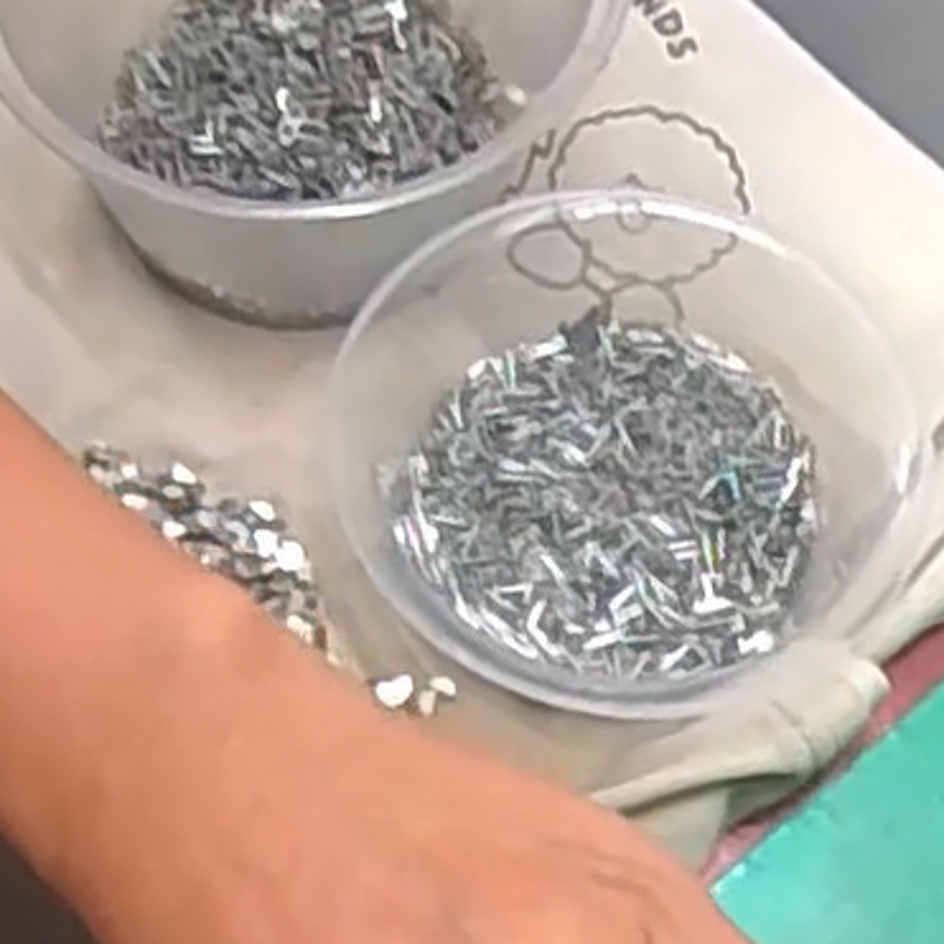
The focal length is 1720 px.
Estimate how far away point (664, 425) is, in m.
0.369
